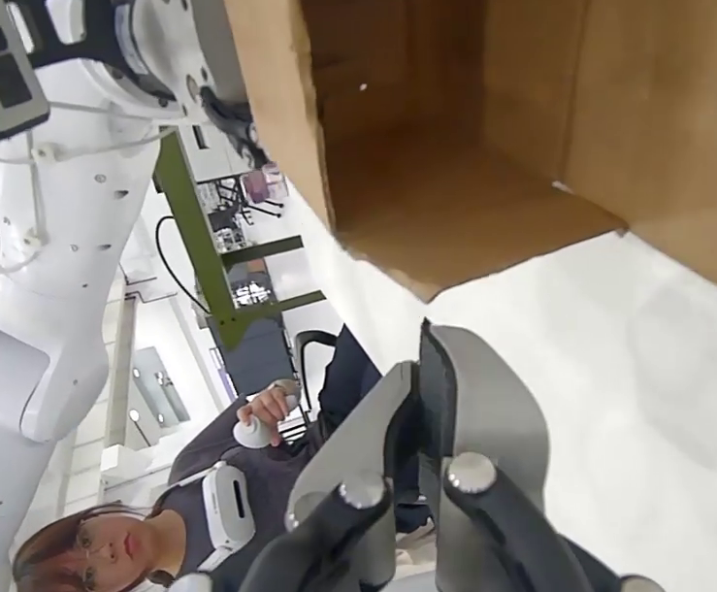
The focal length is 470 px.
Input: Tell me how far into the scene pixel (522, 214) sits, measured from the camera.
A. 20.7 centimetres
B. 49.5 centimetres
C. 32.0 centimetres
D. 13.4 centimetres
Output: D
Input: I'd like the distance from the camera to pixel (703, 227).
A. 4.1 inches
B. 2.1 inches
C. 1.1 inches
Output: A
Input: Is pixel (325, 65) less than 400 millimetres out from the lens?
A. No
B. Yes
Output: B
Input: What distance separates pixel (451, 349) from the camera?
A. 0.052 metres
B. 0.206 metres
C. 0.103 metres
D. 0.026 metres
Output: C
